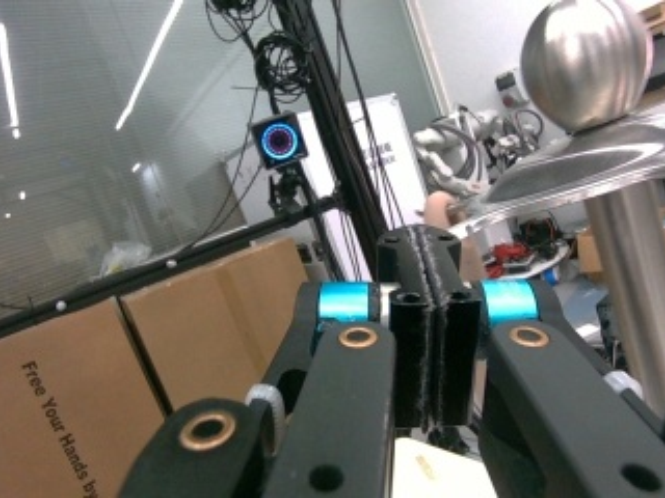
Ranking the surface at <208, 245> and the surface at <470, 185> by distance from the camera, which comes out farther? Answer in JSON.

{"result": "surface at <470, 185>"}

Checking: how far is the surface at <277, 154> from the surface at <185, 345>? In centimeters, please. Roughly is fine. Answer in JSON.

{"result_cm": 98}

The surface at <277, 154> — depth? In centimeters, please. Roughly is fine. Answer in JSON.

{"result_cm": 122}

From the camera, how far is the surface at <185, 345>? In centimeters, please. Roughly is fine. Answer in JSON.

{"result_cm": 183}

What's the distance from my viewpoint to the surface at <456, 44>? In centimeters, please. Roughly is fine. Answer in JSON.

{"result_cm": 334}

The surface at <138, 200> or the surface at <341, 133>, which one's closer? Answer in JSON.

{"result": "surface at <341, 133>"}

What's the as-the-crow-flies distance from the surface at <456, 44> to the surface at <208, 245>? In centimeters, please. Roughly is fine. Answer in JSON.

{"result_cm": 293}

